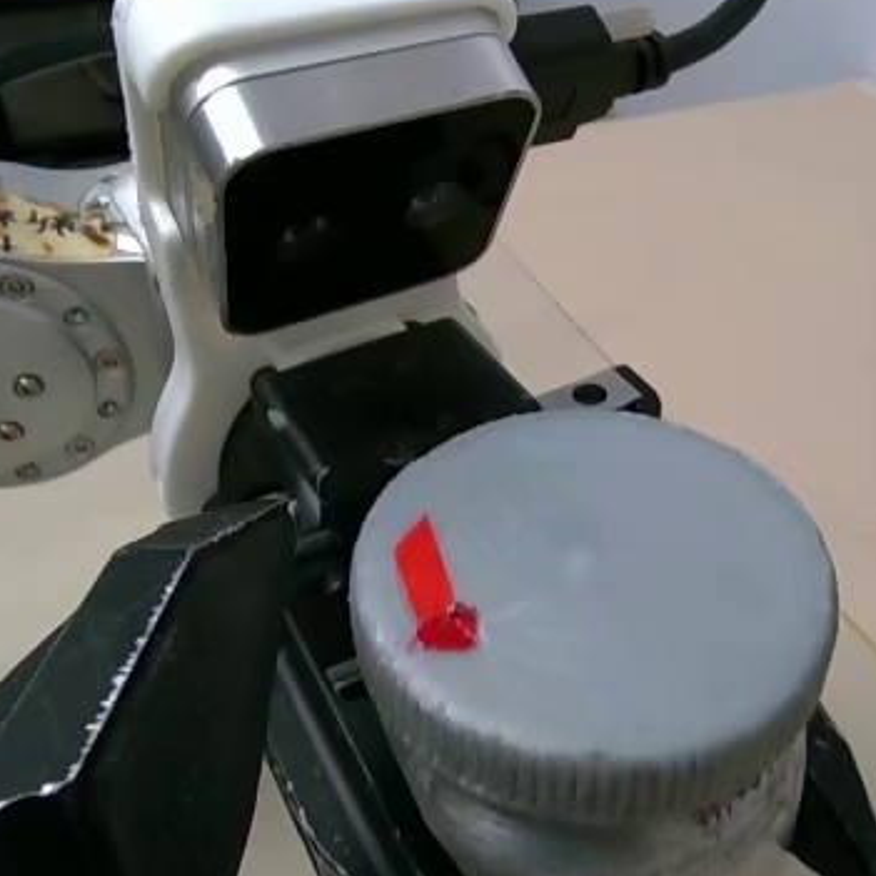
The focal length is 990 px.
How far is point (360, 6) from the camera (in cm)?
11.3
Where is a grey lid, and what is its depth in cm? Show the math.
Location: (650, 585)
Opposite edges: (353, 615), (834, 615)
Size in pixels = 834 − 353 = 481 px
Real size ≈ 4.6 cm
Distance from the camera = focal length × real size ÷ size in pixels = 990 × 4.6 ÷ 481 = 9.5 cm
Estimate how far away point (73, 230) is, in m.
0.177
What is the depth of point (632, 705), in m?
0.085
